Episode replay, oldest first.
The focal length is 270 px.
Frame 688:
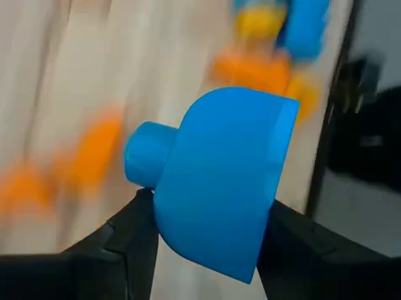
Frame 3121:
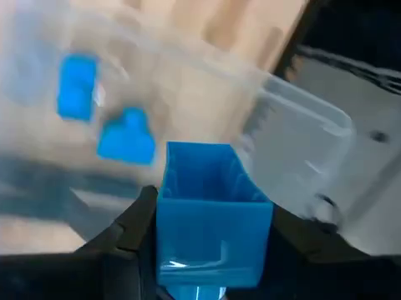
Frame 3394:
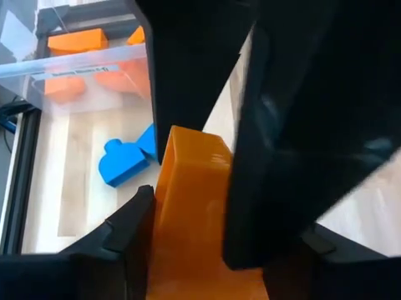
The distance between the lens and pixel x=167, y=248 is 0.078 m.
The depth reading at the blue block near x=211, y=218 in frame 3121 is 0.076 m.
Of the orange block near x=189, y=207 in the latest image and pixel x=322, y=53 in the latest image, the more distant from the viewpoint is the orange block near x=189, y=207 in the latest image.
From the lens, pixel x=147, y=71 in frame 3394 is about 0.332 m away.
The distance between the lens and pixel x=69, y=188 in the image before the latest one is 0.332 m.
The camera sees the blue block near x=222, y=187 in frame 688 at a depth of 0.084 m.
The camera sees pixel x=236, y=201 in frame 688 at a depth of 0.083 m.
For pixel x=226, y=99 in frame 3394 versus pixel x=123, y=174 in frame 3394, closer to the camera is pixel x=123, y=174 in frame 3394.
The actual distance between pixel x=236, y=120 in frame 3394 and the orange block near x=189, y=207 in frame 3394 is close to 0.341 m.
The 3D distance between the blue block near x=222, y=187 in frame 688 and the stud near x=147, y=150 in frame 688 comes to 0.029 m.
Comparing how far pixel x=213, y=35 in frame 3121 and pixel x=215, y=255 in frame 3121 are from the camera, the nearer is pixel x=215, y=255 in frame 3121.
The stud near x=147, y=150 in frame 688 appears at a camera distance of 0.093 m.
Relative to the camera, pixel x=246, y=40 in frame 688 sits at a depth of 0.364 m.
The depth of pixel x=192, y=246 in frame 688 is 0.084 m.
